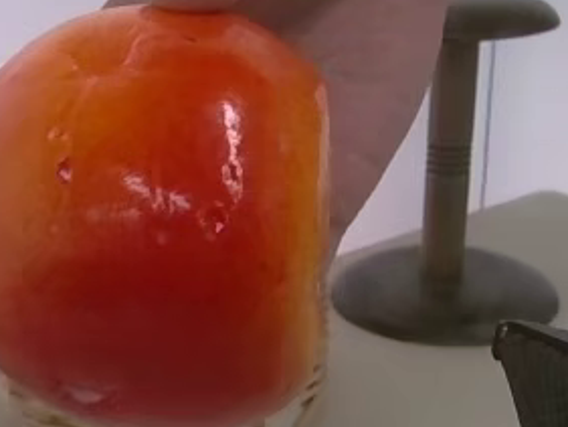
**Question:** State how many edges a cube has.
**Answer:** A cube has twelve edges.

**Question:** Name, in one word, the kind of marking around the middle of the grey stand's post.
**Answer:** rings

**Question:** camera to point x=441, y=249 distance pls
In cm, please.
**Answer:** 65.8 cm.

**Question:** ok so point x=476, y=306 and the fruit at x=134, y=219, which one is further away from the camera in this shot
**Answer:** Point x=476, y=306.

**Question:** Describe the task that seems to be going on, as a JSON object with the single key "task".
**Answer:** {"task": "handling a red-orange fruit by hand"}

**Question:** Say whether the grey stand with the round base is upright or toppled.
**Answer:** standing upright

